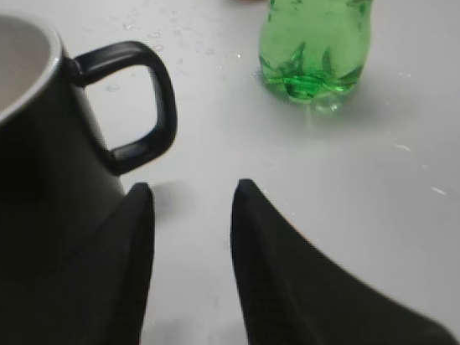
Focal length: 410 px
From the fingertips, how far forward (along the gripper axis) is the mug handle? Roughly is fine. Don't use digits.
twenty-seven millimetres
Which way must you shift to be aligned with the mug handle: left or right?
left
